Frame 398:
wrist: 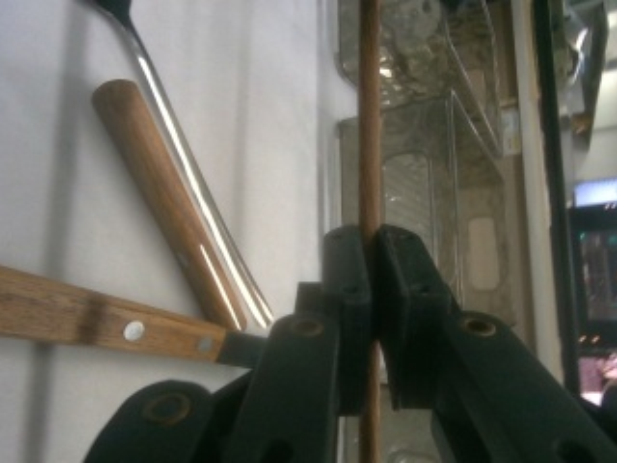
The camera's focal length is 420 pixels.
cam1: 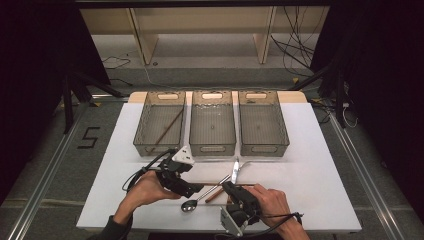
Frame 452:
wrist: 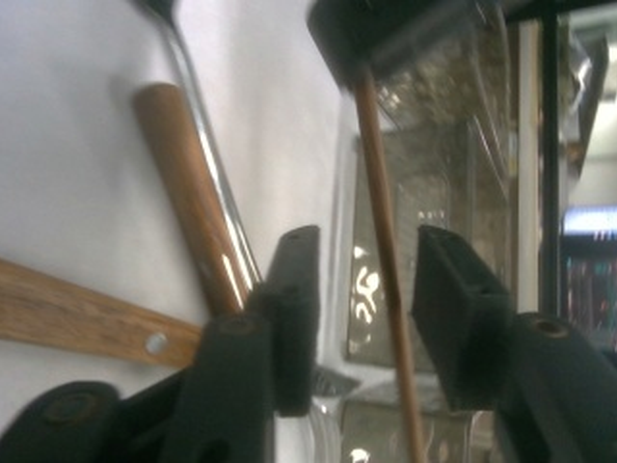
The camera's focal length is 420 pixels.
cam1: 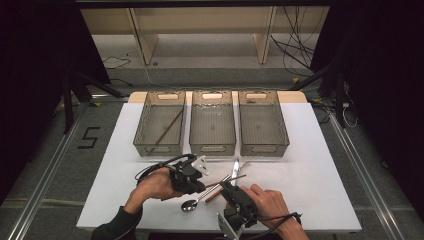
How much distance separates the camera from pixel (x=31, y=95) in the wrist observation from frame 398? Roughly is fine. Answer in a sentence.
In camera coordinates, pixel (x=31, y=95) in the wrist observation from frame 398 has a depth of 120 mm.
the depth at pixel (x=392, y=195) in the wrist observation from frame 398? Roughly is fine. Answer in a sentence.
The estimated depth of pixel (x=392, y=195) in the wrist observation from frame 398 from the camera is 251 mm.
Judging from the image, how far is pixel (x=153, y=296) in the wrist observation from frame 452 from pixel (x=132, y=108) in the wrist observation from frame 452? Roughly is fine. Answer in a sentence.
The distance from pixel (x=153, y=296) in the wrist observation from frame 452 to pixel (x=132, y=108) in the wrist observation from frame 452 is 58 mm.
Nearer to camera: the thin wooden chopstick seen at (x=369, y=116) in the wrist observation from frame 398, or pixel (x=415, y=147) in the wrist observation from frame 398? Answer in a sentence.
The thin wooden chopstick seen at (x=369, y=116) in the wrist observation from frame 398 and pixel (x=415, y=147) in the wrist observation from frame 398 differ in depth, and the closer of them is the thin wooden chopstick seen at (x=369, y=116) in the wrist observation from frame 398.
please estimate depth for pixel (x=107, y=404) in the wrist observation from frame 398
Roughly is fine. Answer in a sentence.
The distance from the camera to pixel (x=107, y=404) in the wrist observation from frame 398 is 131 mm.
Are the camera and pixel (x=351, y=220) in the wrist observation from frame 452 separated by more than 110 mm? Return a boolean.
true
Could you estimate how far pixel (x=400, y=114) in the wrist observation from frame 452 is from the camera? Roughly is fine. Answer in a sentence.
Pixel (x=400, y=114) in the wrist observation from frame 452 lies at roughly 313 mm from the camera.
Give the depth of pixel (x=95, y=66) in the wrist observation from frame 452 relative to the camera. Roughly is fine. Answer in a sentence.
The distance from the camera to pixel (x=95, y=66) in the wrist observation from frame 452 is 121 mm.
